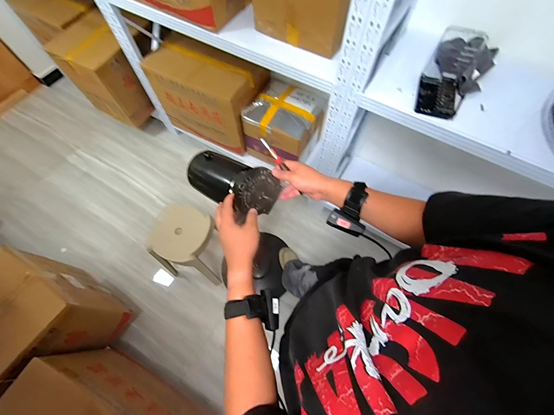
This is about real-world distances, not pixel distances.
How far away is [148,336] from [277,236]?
33.85 inches

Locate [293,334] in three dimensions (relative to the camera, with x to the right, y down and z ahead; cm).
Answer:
(2.6, 20.9, 42.7)

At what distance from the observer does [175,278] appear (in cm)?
147.6

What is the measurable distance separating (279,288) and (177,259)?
1.990 feet

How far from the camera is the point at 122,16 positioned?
121.2 centimetres

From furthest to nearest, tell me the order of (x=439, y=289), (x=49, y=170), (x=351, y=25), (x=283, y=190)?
(x=49, y=170) → (x=351, y=25) → (x=283, y=190) → (x=439, y=289)

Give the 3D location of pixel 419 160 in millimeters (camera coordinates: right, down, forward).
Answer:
(786, -260, 1434)

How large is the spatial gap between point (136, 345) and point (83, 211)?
90.4 centimetres

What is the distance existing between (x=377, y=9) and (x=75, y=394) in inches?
52.20

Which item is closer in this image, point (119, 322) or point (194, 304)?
point (119, 322)

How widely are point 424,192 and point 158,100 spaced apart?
5.589 feet

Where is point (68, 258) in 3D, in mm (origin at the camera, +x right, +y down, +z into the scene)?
(-1209, 299, 1511)

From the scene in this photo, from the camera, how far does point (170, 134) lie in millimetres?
1889

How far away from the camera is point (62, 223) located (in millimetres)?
1625

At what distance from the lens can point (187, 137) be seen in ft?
6.000

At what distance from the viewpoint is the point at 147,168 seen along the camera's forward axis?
181.5 cm

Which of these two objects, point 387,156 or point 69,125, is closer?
point 387,156

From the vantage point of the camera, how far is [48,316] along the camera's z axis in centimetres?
86.2

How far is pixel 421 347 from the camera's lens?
0.227 metres

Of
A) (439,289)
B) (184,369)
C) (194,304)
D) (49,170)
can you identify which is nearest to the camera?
(439,289)

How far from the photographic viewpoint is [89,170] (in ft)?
5.891

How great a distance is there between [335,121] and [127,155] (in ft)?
5.161
